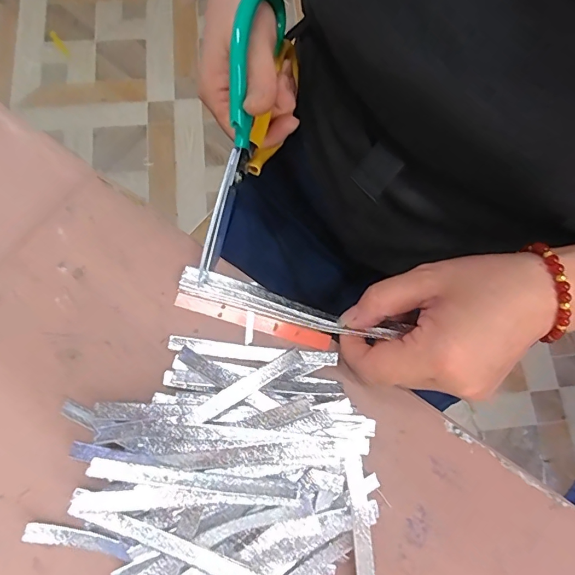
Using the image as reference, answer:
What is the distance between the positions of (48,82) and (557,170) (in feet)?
4.549

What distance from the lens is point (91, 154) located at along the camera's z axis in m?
1.149

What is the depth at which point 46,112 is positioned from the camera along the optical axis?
46.88 inches

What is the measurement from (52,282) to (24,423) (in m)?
0.085

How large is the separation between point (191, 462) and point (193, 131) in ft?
3.607

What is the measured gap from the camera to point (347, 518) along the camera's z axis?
0.219 metres

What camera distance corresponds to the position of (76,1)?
4.256 feet

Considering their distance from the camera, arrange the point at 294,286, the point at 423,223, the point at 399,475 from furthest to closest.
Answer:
the point at 294,286
the point at 423,223
the point at 399,475

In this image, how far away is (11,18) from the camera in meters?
1.287

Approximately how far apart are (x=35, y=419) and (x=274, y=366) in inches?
5.71

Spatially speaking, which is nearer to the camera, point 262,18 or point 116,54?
point 262,18

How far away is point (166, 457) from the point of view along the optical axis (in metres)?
0.214

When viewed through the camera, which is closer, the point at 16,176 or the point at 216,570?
the point at 216,570

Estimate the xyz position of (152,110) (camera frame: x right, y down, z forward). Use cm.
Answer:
(-36.1, -47.6, 118.6)

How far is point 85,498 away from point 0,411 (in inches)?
3.52

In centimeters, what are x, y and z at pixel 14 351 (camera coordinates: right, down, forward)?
(-16.4, 3.9, 26.8)

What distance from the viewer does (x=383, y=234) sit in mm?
355

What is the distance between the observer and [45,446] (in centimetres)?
25.2

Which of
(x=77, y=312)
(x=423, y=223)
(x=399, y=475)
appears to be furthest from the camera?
(x=423, y=223)

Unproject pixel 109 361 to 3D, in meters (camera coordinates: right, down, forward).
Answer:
(-0.108, 0.045, 0.267)

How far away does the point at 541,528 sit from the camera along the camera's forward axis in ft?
0.791

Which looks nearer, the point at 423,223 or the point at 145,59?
the point at 423,223

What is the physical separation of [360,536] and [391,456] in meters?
0.051
